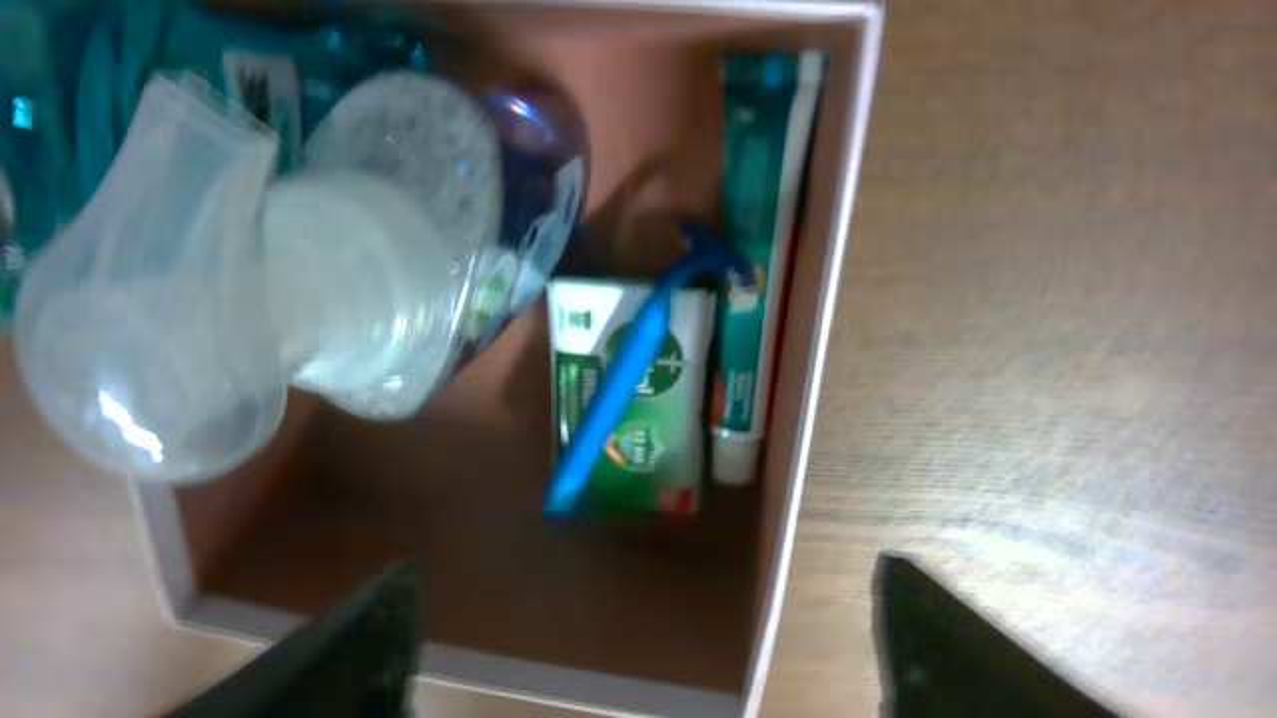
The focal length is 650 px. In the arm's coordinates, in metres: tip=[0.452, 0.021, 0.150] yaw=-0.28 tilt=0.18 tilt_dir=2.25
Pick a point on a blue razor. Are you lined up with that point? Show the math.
Blue razor: at (641, 344)
Spot straight below the gripper: (691, 338)
Offset right in the image ≈ -0.015 m
Offset up in the image ≈ -0.001 m
Image right, in the arm's axes = (cos(yaw), sin(yaw)) = (cos(-0.28), sin(-0.28)) = (0.961, -0.276)
Image up, in the arm's axes = (-sin(yaw), cos(yaw)) = (0.276, 0.961)
Move = offset right × image right + offset up × image up = -0.015 × (0.961, -0.276) + (-0.001) × (0.276, 0.961) = (-0.015, 0.003) m
Goal = tip + move = (0.452, 0.021) + (-0.015, 0.003) = (0.437, 0.024) m
Length of the move = √((-0.015)² + 0.003²) = 0.015 m
Lined up (within 0.02 m)? 0.015 < 0.02, so yes
